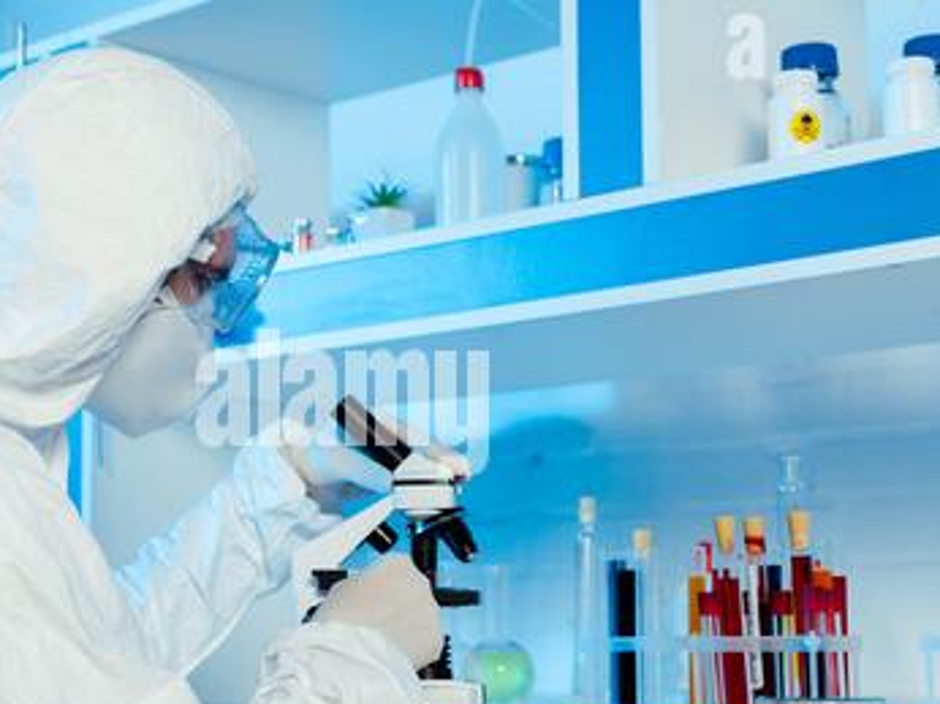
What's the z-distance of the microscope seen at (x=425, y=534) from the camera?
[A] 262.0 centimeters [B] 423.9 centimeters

A

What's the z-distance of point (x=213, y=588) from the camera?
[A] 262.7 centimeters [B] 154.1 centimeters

A

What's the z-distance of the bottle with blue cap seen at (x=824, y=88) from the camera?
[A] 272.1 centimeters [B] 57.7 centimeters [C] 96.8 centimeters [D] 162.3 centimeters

A

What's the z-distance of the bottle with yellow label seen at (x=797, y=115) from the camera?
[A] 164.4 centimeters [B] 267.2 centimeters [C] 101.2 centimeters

B

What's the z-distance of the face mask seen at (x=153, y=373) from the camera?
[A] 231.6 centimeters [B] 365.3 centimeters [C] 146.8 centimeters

A

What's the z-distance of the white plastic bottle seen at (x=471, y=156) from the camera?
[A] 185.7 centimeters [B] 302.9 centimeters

B

